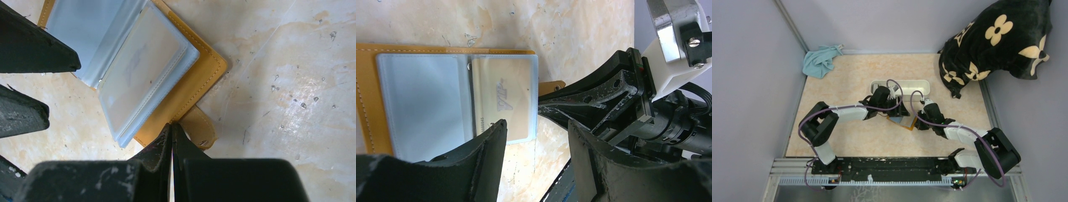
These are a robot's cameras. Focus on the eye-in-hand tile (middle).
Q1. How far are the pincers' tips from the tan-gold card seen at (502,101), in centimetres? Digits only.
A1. 4.9

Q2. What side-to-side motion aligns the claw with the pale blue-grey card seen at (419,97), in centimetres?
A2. left 8.8

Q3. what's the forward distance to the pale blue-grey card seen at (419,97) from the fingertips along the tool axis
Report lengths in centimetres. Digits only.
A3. 0.7

